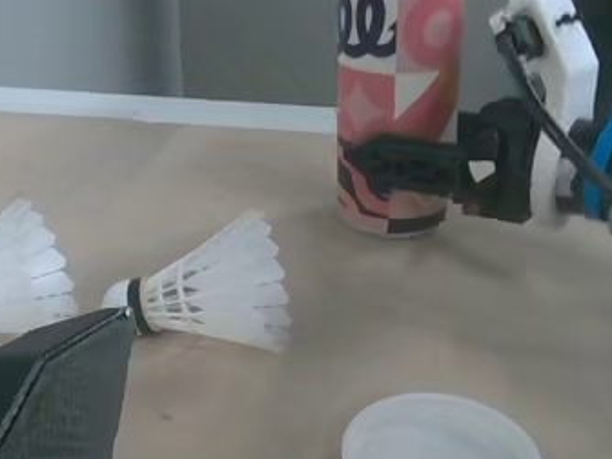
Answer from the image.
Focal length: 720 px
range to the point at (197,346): 31.9 centimeters
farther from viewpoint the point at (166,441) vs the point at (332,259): the point at (332,259)
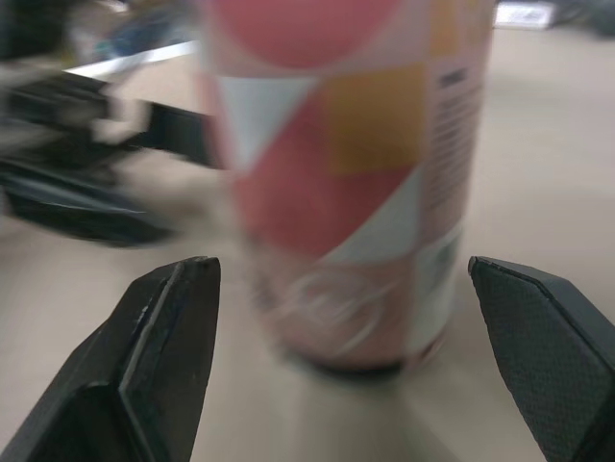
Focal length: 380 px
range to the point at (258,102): 7.1 centimeters
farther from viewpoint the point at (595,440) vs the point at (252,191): the point at (252,191)
